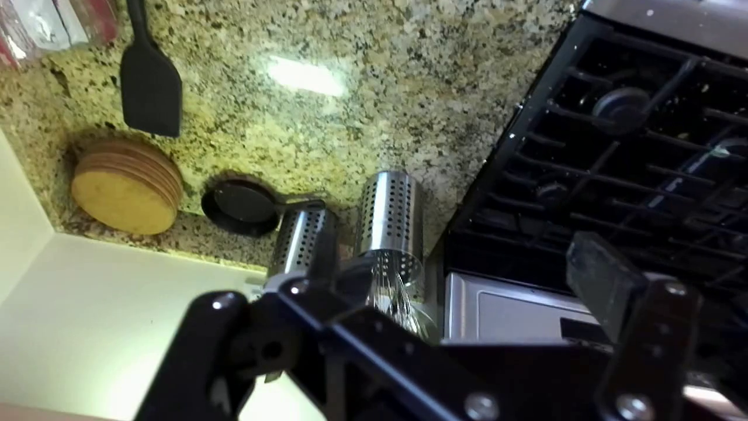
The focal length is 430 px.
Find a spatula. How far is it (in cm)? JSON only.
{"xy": [149, 75], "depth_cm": 68.0}
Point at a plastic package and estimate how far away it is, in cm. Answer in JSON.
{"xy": [45, 25], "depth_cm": 55.7}
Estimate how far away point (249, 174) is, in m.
0.84
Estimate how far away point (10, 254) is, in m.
0.75
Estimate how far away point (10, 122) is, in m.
0.66
